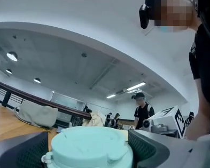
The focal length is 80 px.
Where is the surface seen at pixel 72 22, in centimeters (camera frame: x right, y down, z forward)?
(-55.3, -119.3, 126.3)

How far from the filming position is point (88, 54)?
334.6 cm

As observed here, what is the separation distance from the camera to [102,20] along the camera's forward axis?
5.344ft

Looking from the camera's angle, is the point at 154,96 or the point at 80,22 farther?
the point at 154,96

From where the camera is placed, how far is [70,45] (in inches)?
117.12

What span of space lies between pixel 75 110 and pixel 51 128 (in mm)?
334

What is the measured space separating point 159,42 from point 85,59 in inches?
117.90

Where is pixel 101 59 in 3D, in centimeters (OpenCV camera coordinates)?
(-12.5, -108.3, 351.1)

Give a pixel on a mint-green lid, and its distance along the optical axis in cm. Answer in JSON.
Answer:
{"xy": [88, 157], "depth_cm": 4.5}

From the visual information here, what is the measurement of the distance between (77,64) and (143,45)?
3.219 meters

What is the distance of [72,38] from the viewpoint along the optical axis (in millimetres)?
1282

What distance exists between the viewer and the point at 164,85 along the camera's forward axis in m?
2.024

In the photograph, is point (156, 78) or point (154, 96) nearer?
point (156, 78)

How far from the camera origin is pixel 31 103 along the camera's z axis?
51.9cm

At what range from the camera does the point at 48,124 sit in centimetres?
49.4

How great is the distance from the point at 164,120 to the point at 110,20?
226.0 centimetres

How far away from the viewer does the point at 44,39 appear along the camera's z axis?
8.670 ft

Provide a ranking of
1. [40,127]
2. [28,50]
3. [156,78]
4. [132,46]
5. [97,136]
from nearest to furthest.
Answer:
[97,136]
[40,127]
[132,46]
[156,78]
[28,50]
